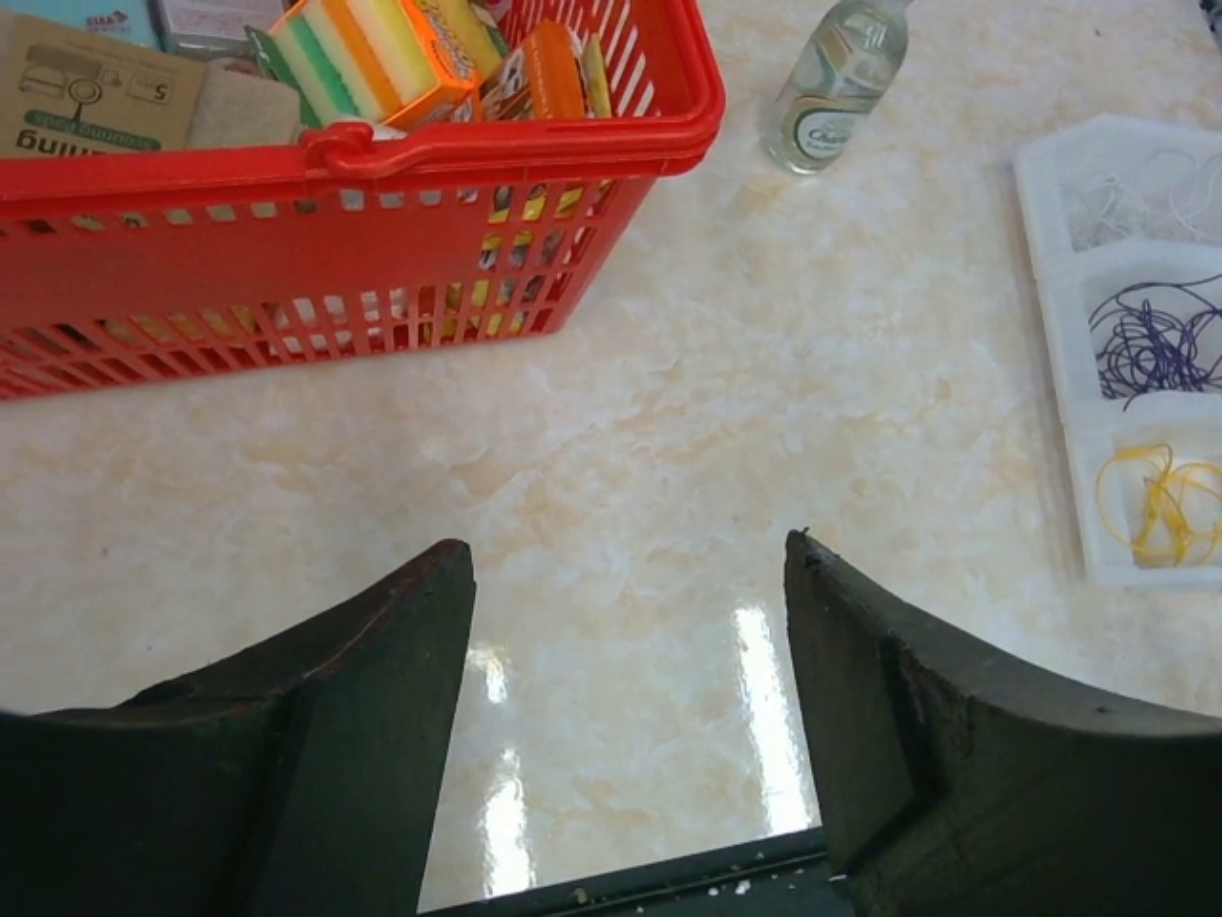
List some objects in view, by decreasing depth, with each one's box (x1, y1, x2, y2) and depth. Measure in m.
- white compartment tray: [1016, 117, 1222, 588]; 0.616 m
- white string: [1064, 147, 1222, 250]; 0.614 m
- yellow string: [1096, 443, 1222, 565]; 0.572 m
- purple string: [1090, 273, 1222, 409]; 0.567 m
- clear glass bottle: [764, 0, 911, 174]; 0.487 m
- colorful sponge pack: [269, 0, 504, 130]; 0.403 m
- brown cardboard box: [0, 15, 204, 159]; 0.327 m
- red plastic basket: [0, 0, 724, 399]; 0.327 m

